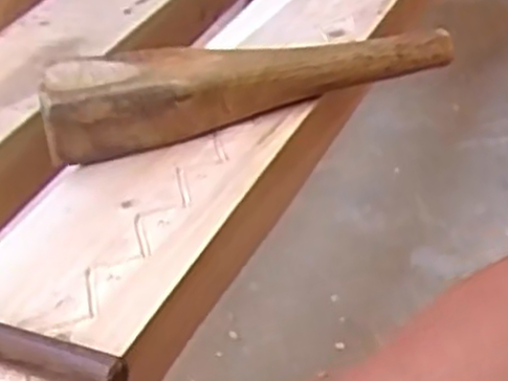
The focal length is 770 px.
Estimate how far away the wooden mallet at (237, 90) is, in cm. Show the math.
Endpoints: (41, 118), (451, 37)
Physical span ~ 27.4 cm
Span in the image = sqrt((451 - 41)**2 + (118 - 37)**2) = 418 px
Distance = focal length * physical span / span in the image = 770 * 27.4 / 418 = 50.5 cm
